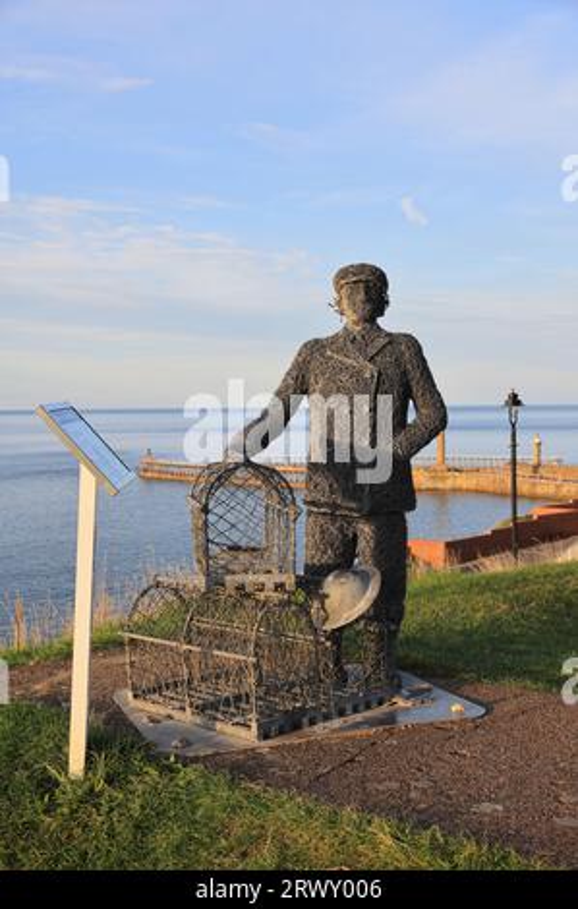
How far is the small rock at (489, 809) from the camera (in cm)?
438.3
